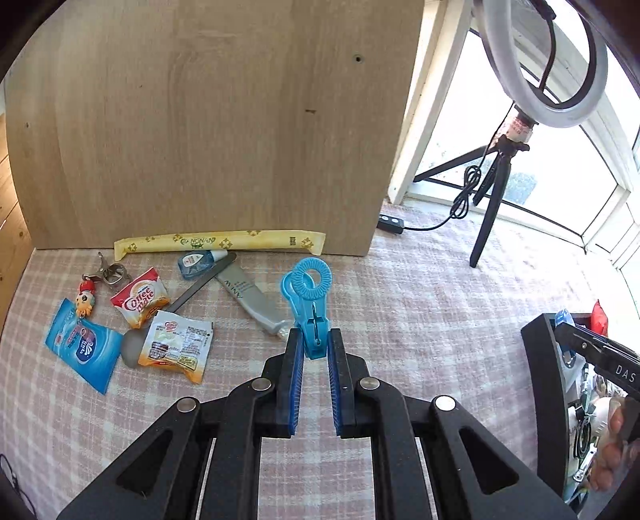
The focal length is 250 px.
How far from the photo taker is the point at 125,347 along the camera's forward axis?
198 millimetres

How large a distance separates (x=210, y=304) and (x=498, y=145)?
421mm

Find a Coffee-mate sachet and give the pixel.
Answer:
(140,298)

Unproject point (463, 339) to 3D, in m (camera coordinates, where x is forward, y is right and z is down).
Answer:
(0.279, 0.199, 0.091)

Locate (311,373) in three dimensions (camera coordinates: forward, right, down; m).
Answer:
(0.234, -0.005, 0.104)

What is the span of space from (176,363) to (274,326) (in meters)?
0.11

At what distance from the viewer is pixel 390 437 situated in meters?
0.05

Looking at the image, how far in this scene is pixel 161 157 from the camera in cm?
20.5

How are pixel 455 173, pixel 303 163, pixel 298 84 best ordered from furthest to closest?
pixel 455 173 > pixel 303 163 > pixel 298 84

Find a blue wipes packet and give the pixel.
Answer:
(82,346)

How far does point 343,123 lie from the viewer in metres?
0.20

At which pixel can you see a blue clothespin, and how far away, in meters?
(308, 304), 0.127 meters

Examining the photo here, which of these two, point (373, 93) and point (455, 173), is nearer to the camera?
point (373, 93)

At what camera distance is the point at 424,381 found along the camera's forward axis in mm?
241

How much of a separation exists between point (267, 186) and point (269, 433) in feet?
0.77

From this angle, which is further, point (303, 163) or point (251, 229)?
point (251, 229)

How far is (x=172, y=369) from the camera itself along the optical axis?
205 millimetres

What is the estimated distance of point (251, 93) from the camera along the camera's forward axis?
0.17 m

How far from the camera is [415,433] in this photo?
6.3cm

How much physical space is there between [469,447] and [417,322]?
0.25 metres

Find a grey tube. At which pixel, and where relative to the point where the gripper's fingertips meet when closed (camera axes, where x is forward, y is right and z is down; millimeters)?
(252, 300), offset (132, -70, -3)
